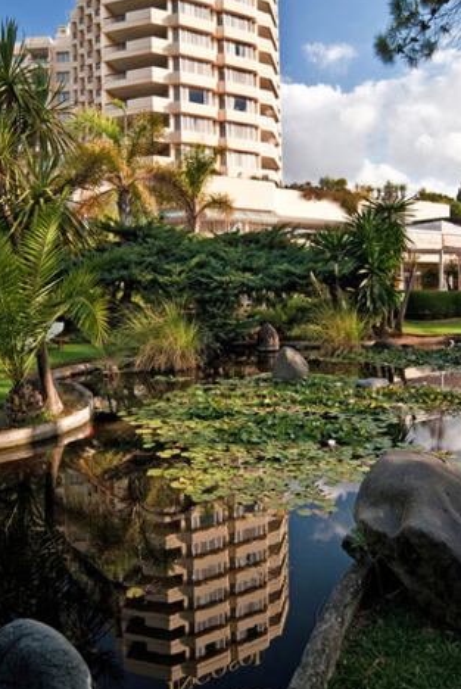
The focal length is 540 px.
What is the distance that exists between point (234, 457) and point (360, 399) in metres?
3.27

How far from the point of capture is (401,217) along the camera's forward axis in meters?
15.1

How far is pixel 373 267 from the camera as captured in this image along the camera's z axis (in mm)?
14464

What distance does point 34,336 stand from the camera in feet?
22.7

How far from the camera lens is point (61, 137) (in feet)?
27.5

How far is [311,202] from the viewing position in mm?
32319

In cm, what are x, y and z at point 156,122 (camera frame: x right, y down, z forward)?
(-302, -910, 2161)

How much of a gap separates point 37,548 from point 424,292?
2017 cm

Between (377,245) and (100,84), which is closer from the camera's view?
(377,245)

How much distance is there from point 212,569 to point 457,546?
1759 mm

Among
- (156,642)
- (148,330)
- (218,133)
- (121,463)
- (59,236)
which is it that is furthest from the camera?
(218,133)

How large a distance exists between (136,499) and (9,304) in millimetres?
2979

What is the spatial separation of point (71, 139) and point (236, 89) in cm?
4165

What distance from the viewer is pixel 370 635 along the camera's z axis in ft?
9.14

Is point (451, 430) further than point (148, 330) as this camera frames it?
No

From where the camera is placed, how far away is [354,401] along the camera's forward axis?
8350mm

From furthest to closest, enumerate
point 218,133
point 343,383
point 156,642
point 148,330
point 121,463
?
1. point 218,133
2. point 148,330
3. point 343,383
4. point 121,463
5. point 156,642

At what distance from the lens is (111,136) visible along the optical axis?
794 inches

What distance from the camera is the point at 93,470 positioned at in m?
5.90

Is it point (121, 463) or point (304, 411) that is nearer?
point (121, 463)

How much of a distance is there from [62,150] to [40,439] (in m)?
4.45

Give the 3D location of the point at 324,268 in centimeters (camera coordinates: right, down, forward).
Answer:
(256, -207, 1459)

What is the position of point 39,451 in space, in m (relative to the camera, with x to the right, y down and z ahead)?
(-2.27, 1.26, 6.53)
